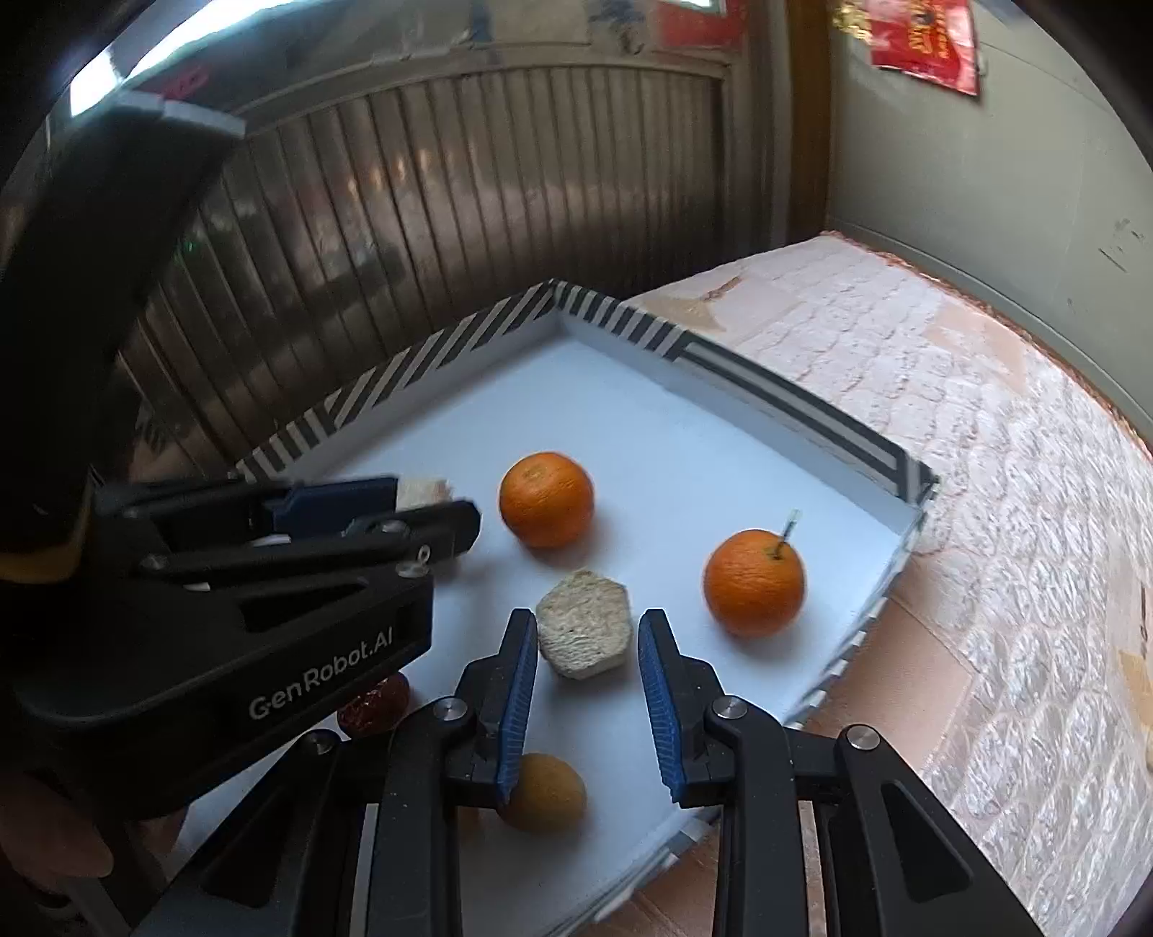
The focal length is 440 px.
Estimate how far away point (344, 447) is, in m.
0.20
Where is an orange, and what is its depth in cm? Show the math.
Location: (546, 492)
Edges: (546, 452), (546, 548)
Size in the image = 548 - 452 = 96 px
Actual size ~ 3.3 cm
Distance from the camera = focal length * actual size / size in the image = 440 * 3.3 / 96 = 15.1 cm
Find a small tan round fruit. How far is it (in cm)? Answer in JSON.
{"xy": [550, 798], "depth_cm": 9.2}
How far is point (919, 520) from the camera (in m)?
0.11
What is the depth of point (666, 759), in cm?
7.4
